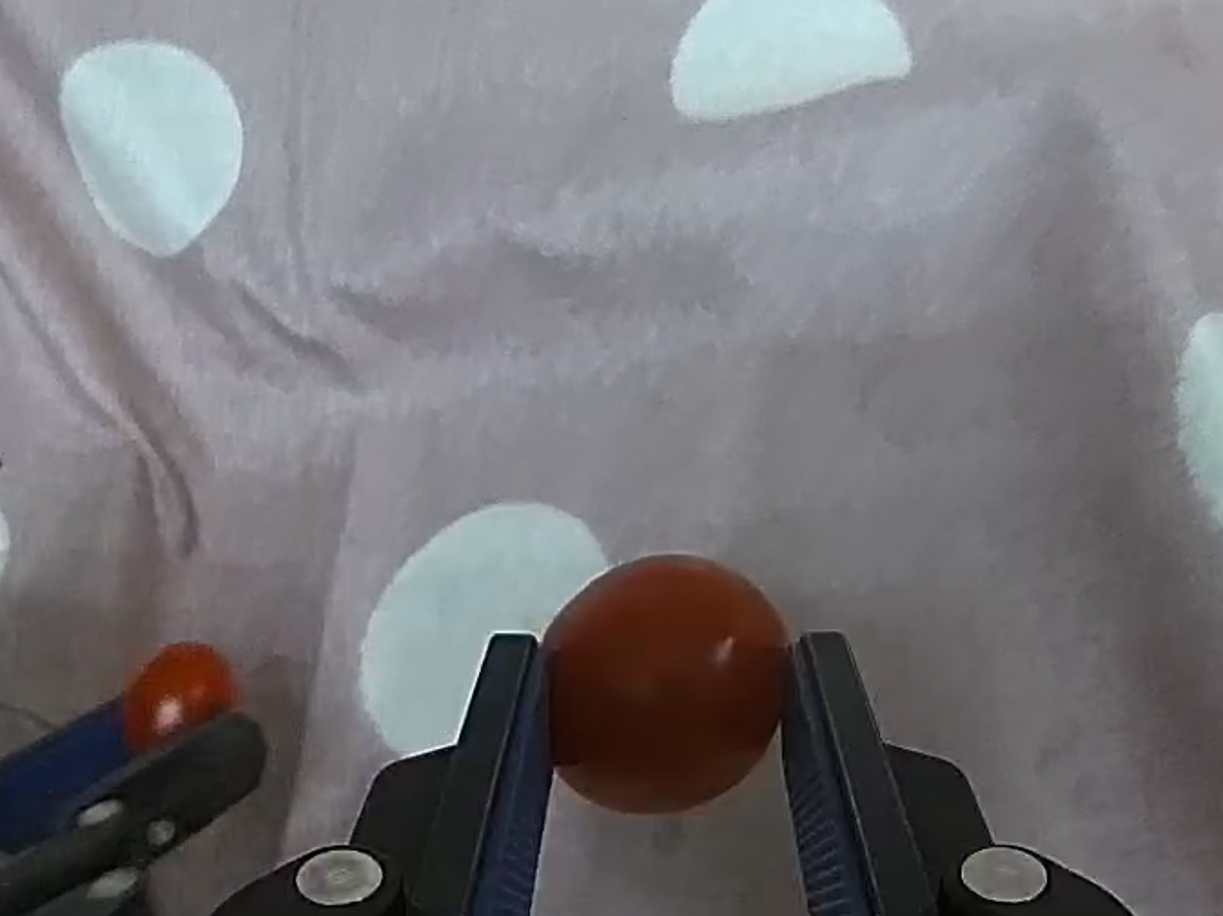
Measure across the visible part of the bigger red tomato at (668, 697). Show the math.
Real size: about 3.0 cm
Endpoints: (659, 555), (677, 816)
Size in pixels = sqrt((677 - 659)^2 + (816 - 555)^2) = 262 px
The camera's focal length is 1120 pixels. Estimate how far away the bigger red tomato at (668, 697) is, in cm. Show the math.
Distance = focal length * real size / size in pixels = 1120 * 3.0 / 262 = 12.8 cm
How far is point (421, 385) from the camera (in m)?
0.31
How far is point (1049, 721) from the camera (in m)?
0.19
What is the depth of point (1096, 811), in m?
0.17
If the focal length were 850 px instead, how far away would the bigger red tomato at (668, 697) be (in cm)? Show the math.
Distance = focal length * real size / size in pixels = 850 * 3.0 / 262 = 9.7 cm
